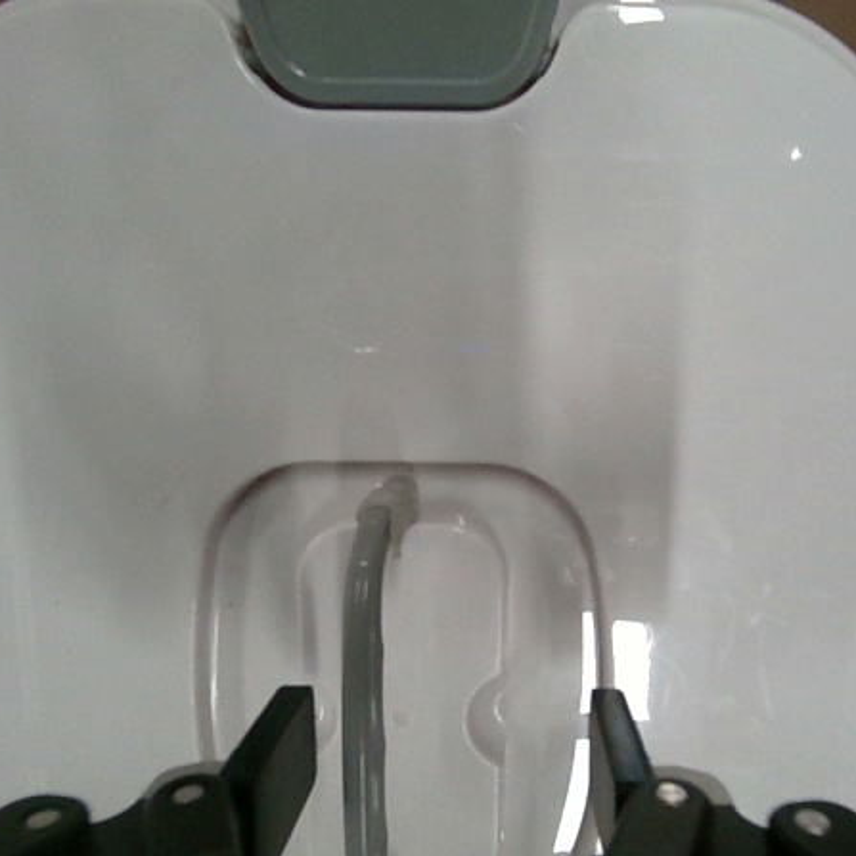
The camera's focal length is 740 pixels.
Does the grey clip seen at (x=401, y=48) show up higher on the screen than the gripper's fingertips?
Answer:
Yes.
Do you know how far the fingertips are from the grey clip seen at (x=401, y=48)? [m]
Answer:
It's 0.145 meters.
